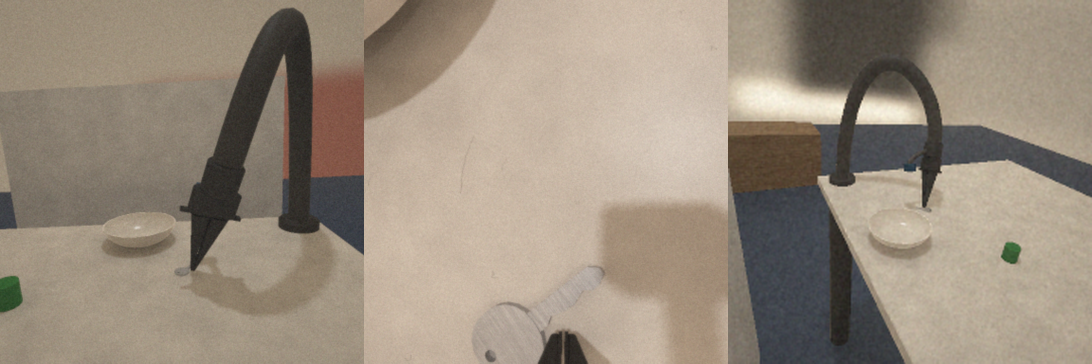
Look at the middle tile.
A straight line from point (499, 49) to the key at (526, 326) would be 0.09 meters long.
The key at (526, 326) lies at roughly 0.12 meters from the camera.
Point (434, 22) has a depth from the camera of 0.13 meters.
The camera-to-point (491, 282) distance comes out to 0.13 meters.
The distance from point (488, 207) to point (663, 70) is 0.07 meters.
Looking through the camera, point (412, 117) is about 0.14 meters away.
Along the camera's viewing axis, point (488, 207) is 0.13 meters out.
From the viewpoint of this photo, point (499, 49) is 0.13 meters away.
